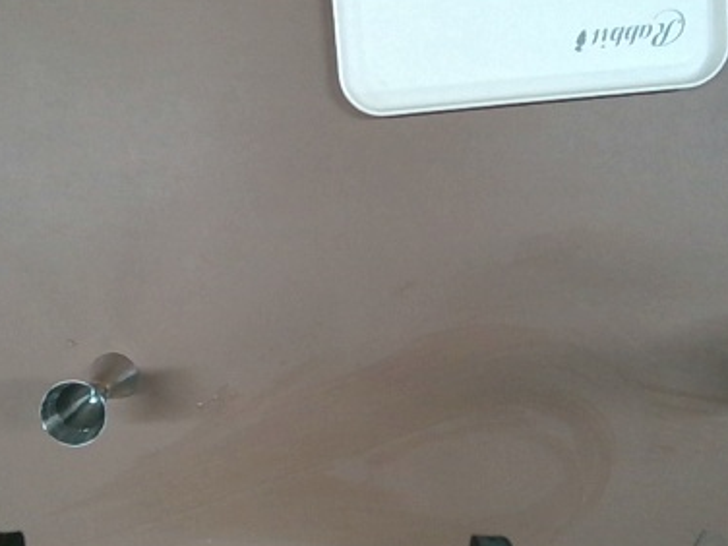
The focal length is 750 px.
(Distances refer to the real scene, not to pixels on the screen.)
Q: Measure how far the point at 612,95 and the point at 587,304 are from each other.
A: roughly 17.0 centimetres
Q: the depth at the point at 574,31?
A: roughly 61.6 centimetres
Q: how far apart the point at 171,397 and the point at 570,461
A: roughly 34.5 centimetres
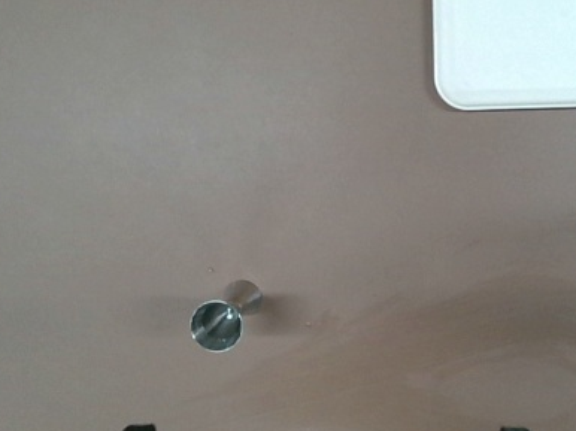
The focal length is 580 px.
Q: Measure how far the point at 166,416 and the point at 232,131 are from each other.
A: roughly 32.8 centimetres
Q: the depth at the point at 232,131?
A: roughly 62.7 centimetres
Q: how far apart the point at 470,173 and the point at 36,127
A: roughly 46.3 centimetres
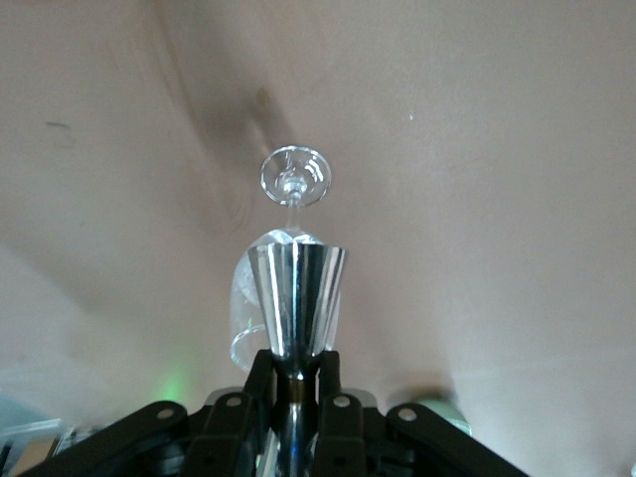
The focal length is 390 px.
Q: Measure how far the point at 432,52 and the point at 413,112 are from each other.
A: roughly 5.1 centimetres
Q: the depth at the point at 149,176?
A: roughly 38.0 centimetres
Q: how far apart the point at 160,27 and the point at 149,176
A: roughly 14.2 centimetres
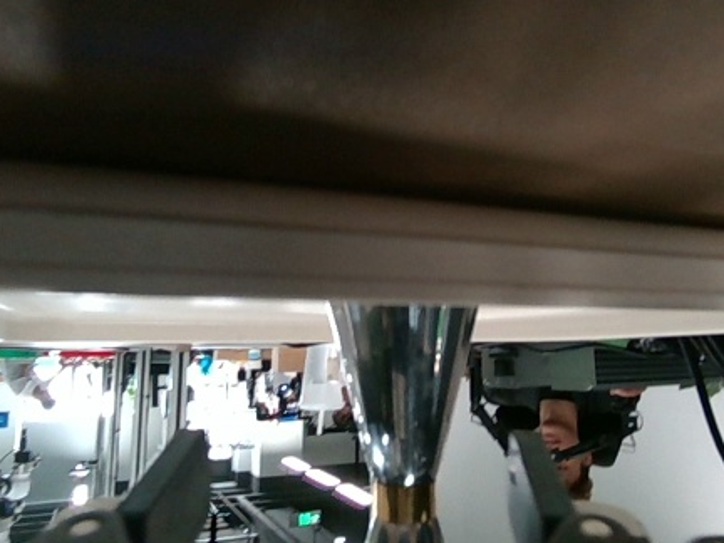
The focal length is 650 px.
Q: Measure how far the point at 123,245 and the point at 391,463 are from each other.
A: roughly 9.4 centimetres
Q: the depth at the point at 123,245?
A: roughly 6.4 centimetres
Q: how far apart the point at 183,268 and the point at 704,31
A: roughly 5.1 centimetres
